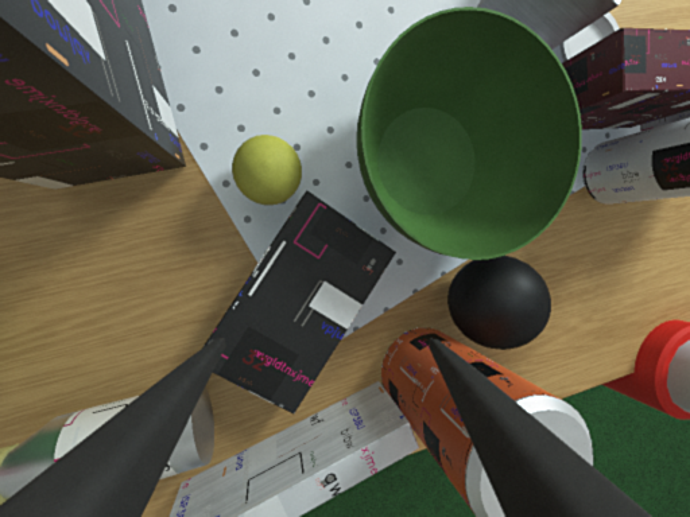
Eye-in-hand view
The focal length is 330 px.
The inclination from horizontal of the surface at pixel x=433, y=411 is 90°.
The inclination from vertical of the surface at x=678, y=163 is 0°.
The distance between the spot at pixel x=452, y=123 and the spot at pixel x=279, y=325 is 196 millimeters.
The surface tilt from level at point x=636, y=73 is 0°.
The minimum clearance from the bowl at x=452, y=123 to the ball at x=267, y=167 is 36 millimeters.
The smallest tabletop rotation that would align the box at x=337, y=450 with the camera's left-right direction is 22°.
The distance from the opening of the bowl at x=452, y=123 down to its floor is 65 millimeters.
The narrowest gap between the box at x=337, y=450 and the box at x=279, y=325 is 21 millimeters.
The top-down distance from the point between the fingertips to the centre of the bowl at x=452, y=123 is 137 millimeters.
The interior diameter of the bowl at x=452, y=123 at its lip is 137 millimeters.
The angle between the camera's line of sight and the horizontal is 77°.
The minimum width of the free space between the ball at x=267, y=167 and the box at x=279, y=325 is 5 millimeters.
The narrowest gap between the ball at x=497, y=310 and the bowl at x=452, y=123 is 11 millimeters.
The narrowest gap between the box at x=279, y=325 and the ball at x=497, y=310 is 48 millimeters.
